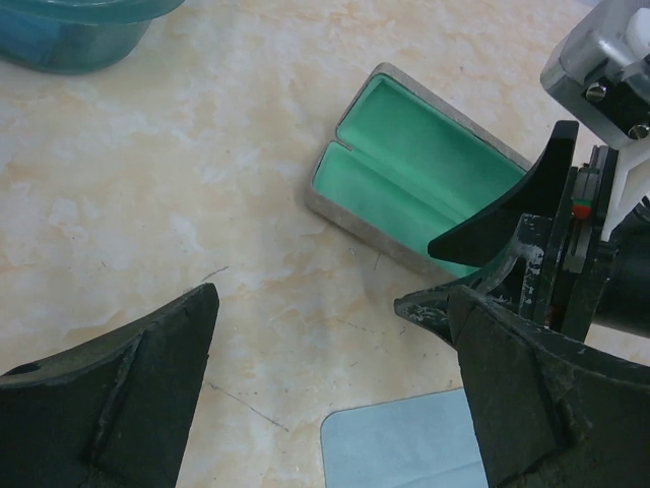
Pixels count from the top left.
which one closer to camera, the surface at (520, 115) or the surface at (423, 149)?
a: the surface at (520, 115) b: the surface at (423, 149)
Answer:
b
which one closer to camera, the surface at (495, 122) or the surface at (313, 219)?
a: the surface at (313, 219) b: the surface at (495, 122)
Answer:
a
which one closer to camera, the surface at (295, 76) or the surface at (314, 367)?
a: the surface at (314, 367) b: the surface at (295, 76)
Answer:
a
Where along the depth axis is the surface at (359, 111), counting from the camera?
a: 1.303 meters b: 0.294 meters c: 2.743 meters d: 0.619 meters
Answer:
b
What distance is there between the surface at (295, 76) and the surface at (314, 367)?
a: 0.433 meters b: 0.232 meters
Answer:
b
